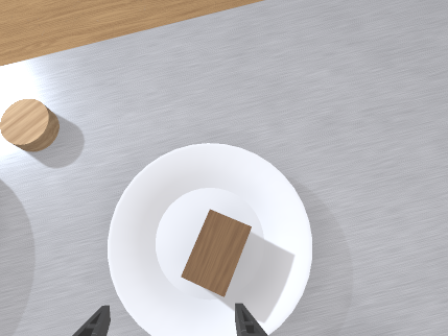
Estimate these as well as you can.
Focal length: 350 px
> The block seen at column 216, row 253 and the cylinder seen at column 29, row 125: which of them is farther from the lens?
The cylinder.
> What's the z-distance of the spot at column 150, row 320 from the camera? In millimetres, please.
About 267 mm.
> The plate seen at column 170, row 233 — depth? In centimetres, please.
About 29.8 cm.
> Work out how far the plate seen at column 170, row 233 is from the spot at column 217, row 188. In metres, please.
About 0.055 m.
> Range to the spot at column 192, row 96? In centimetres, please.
About 33.6 cm.
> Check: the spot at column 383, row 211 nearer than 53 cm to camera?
Yes.
